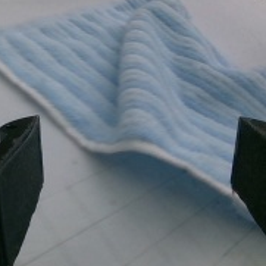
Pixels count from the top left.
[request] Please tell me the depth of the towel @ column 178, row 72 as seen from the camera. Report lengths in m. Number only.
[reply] 0.267
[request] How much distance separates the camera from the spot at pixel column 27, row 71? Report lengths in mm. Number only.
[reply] 224
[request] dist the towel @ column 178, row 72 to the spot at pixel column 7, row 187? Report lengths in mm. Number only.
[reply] 215
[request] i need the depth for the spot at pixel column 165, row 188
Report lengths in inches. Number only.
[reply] 7.3
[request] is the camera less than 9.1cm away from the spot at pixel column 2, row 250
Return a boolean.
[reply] True
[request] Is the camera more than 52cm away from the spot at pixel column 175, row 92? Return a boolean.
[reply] False
